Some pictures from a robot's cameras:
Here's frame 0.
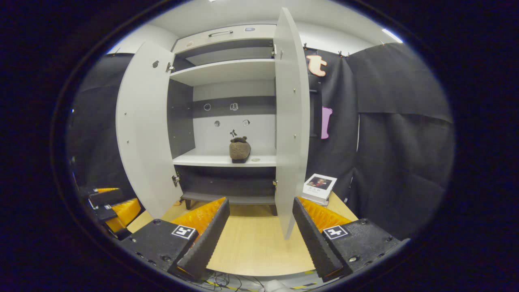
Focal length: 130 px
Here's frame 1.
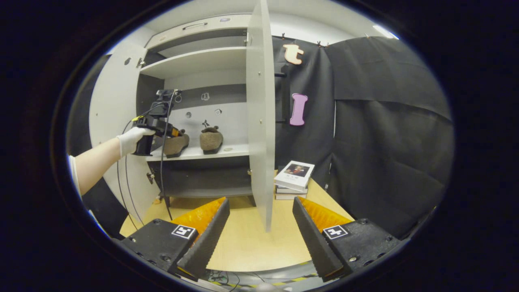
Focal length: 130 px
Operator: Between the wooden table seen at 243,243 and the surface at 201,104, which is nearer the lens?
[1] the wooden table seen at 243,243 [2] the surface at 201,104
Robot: [1] the wooden table seen at 243,243
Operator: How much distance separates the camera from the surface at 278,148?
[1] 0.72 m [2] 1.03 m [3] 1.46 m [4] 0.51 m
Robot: [2] 1.03 m
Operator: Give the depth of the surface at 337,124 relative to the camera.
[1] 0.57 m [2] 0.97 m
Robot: [2] 0.97 m
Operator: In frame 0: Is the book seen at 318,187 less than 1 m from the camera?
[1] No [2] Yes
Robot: [2] Yes
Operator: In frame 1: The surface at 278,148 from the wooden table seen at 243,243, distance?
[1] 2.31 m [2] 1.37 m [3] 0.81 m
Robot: [3] 0.81 m
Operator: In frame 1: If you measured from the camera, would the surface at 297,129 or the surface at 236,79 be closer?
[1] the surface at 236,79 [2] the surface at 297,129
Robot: [1] the surface at 236,79
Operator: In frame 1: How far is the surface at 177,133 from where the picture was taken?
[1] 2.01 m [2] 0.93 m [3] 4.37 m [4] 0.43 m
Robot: [4] 0.43 m
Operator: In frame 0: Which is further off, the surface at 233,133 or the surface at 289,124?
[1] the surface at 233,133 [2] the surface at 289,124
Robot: [1] the surface at 233,133
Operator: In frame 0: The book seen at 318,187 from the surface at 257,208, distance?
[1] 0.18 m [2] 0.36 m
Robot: [2] 0.36 m
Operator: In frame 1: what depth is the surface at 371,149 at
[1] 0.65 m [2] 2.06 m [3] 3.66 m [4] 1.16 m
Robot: [1] 0.65 m
